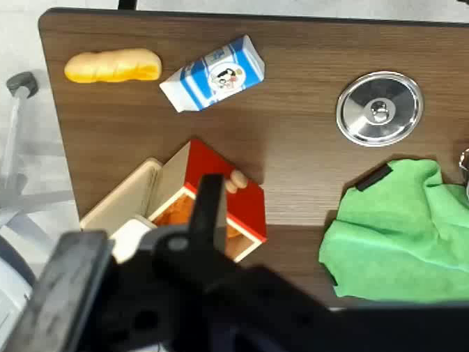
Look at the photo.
the lid measured width	96 millimetres
